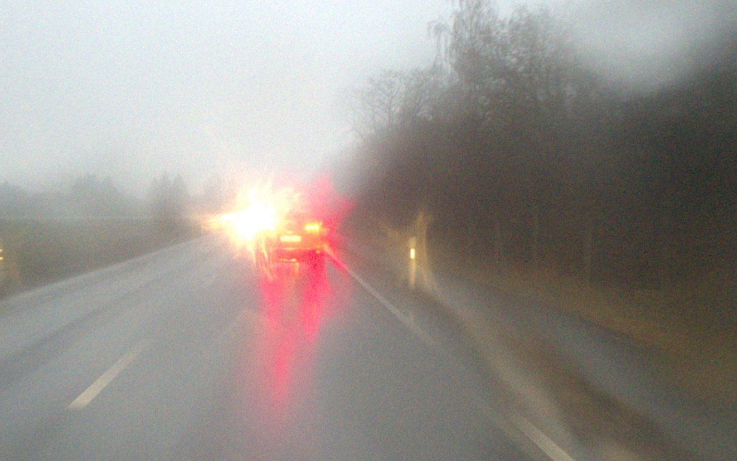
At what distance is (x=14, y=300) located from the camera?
1752 cm

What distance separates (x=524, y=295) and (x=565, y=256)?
23.1 feet

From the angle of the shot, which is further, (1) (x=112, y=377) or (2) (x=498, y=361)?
(2) (x=498, y=361)

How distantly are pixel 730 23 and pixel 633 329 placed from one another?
5289mm

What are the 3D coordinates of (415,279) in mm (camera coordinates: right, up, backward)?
(992, -983, -20594)

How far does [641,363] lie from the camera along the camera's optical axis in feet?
38.6

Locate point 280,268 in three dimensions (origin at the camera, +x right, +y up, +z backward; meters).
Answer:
(-2.16, -0.88, -23.68)

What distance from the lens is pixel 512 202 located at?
31144 mm

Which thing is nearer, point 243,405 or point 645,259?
point 243,405

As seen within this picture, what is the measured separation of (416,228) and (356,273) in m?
4.10

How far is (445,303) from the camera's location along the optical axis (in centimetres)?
1835

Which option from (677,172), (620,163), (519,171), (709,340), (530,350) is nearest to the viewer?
(530,350)

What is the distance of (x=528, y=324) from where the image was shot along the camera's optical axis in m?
12.6

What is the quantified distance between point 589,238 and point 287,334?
7860 millimetres

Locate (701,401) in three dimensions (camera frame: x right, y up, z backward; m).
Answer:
(3.19, -1.56, -9.55)

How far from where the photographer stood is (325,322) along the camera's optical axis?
78.2ft

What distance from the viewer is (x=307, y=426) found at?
6.74 meters

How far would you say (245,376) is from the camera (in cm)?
893

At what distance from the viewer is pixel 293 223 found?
23.7 metres

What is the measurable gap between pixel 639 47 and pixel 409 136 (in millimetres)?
31252

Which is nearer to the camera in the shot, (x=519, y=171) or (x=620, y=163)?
(x=620, y=163)

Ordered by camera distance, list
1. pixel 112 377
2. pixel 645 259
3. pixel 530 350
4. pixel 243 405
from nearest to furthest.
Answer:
pixel 243 405, pixel 112 377, pixel 530 350, pixel 645 259

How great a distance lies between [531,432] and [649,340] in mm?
7561
